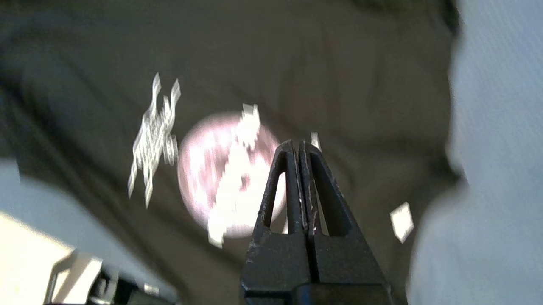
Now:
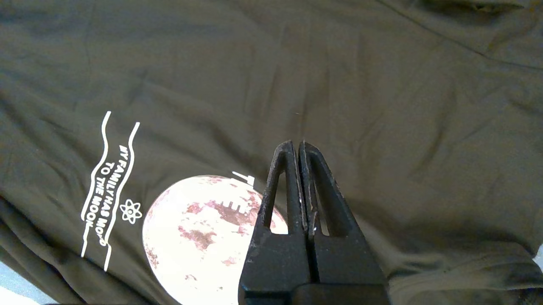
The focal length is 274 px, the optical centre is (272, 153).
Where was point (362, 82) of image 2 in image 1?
[326, 50]
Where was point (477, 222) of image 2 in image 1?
[411, 135]
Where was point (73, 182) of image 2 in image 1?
[128, 131]
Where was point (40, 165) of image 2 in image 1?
[105, 120]
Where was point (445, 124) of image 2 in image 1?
[381, 72]
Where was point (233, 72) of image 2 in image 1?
[244, 48]
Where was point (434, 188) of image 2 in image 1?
[380, 115]
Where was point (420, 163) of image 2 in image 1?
[369, 99]
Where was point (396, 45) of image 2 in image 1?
[345, 26]
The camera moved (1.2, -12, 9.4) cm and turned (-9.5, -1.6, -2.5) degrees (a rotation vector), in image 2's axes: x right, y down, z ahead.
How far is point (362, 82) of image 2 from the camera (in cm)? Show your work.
Same point in image 1: (326, 50)
Lens distortion: small
Without the rotation = (326, 50) rotated by (9.5, 1.6, 2.5) degrees = (345, -4)
Disparity in y = -4 - 82 = -86 px
Pixels from centre = -4 - 153 = -157 px
Depth = (focal length × move down - pixels from centre × move ahead) / disparity = (274 × (-12) - (-157) × 9.4) / (-86) = (-3288 - (-1475.8)) / (-86) = -1812.2 / (-86) = 21.1 cm
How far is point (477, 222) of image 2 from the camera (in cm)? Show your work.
Same point in image 1: (411, 135)
Lens distortion: small
Without the rotation = (411, 135) rotated by (9.5, 1.6, 2.5) degrees = (426, 94)
Disparity in y = 94 - 222 = -128 px
Pixels from centre = 94 - 153 = -59 px
Depth = (focal length × move down - pixels from centre × move ahead) / disparity = (274 × (-12) - (-59) × 9.4) / (-128) = (-3288 - (-554.6)) / (-128) = -2733.4 / (-128) = 21.4 cm
